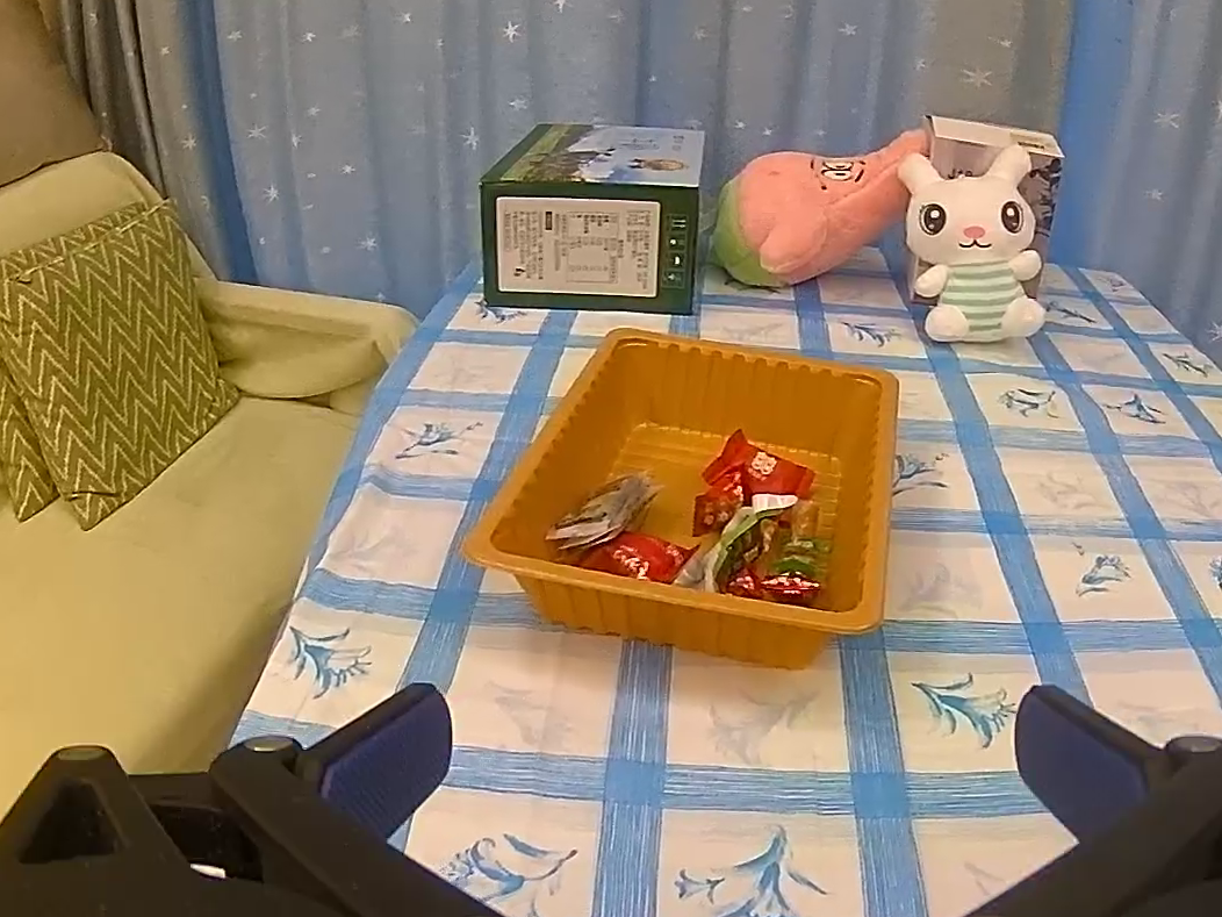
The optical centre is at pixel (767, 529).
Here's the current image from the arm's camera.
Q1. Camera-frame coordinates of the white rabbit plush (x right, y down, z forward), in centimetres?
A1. (22.1, -23.5, 75.5)

